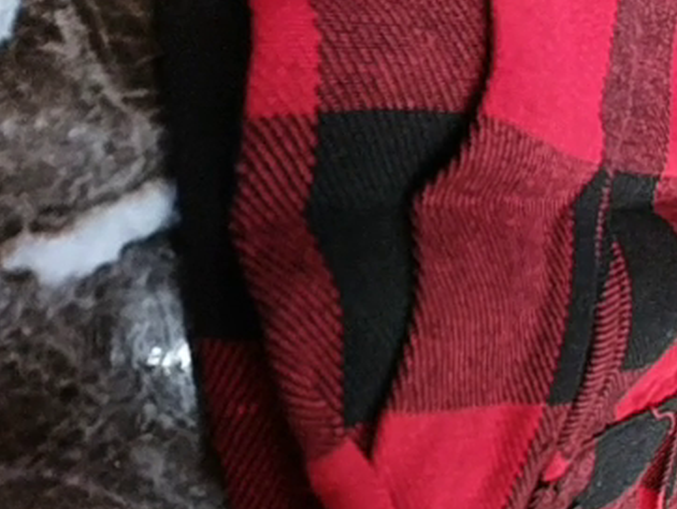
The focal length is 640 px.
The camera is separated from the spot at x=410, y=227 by 7.2 cm.
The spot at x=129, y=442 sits 6.9 cm from the camera.
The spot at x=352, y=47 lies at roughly 5.9 cm from the camera.
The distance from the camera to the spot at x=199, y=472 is 7.5 cm.
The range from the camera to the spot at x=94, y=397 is 6.5 cm.
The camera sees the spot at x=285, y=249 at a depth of 6.5 cm.
